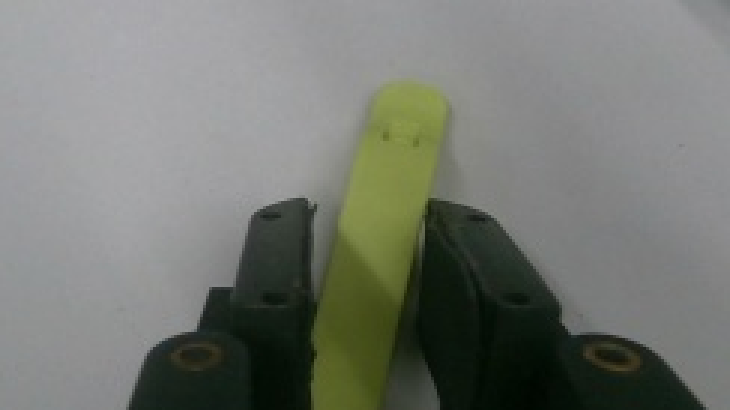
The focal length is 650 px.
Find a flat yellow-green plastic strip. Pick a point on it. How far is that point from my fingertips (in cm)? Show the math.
Where the fingertips would meet: at (367, 277), depth ~ 11.2 cm
Flat yellow-green plastic strip: at (378, 285), depth ~ 8.8 cm
Forward = object depth - fingertip depth = 8.8 - 11.2 = -2.4 cm
Right of the fingertips ~ 0.0 cm
Down from the fingertips ~ 0.0 cm
Total distance = sqrt(forward**2 + right**2 + down**2) = sqrt((-2.4)**2 + 0.0**2 + 0.0**2) = 2.4 cm
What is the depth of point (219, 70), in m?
0.121
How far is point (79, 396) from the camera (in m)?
0.113
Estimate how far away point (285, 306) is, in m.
0.074
